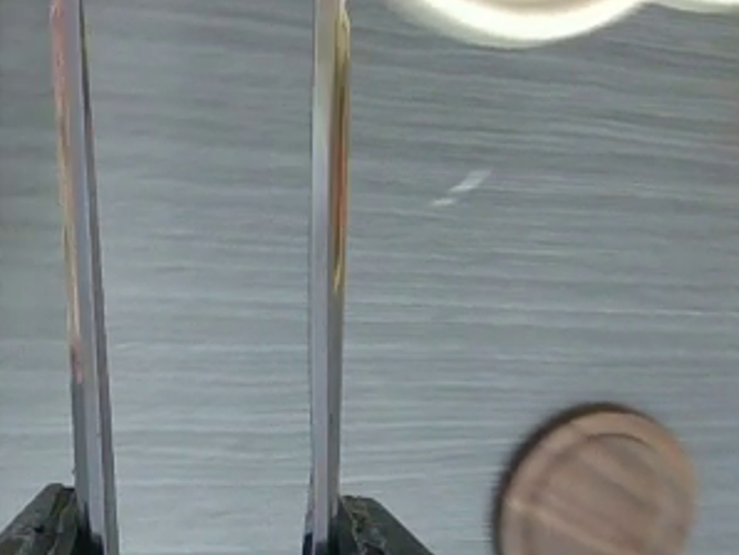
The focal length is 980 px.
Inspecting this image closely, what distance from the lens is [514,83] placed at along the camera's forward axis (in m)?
0.381

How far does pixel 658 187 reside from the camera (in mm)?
408

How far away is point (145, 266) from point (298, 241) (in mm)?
56

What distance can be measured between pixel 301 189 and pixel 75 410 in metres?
0.111

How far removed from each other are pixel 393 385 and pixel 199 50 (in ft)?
0.458

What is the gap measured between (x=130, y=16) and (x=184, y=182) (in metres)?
0.057

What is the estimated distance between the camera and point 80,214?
1.061ft

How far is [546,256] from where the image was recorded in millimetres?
392

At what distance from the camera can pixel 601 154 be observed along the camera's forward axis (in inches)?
15.63

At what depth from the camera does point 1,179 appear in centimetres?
31.3

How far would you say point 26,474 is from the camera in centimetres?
32.2

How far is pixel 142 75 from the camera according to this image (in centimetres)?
32.9

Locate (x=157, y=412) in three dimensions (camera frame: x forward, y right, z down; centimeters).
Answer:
(33.8, -7.5, 4.8)

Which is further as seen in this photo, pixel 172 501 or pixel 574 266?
pixel 574 266

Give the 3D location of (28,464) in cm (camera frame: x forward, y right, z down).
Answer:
(32.2, -11.8, 6.4)

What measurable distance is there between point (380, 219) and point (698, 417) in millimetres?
166

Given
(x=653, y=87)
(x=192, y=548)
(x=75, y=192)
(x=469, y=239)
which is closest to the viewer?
(x=75, y=192)

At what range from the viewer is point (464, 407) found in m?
0.383

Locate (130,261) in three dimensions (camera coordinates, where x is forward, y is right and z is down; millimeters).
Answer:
(331, -82, -6)

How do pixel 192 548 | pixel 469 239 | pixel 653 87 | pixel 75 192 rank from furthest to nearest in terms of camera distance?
pixel 653 87
pixel 469 239
pixel 192 548
pixel 75 192

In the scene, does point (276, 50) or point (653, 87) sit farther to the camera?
point (653, 87)

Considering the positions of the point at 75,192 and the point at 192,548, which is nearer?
the point at 75,192

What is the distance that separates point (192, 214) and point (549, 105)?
0.143 metres
